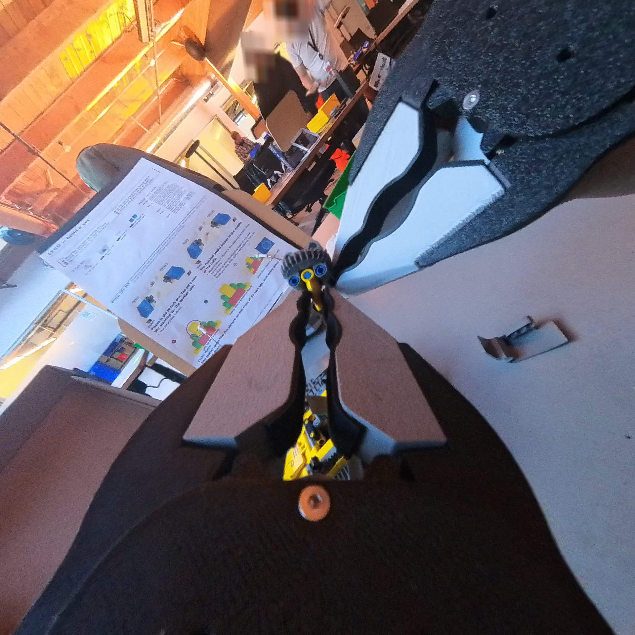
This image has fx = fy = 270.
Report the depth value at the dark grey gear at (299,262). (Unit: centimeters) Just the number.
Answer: 15.0
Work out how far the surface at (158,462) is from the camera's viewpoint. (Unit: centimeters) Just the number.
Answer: 6.0
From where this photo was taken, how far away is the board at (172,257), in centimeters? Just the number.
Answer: 48.7
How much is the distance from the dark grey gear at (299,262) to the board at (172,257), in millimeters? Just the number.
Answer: 430
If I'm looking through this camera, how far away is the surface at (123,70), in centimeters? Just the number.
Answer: 410.7
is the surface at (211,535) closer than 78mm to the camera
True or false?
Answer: True.
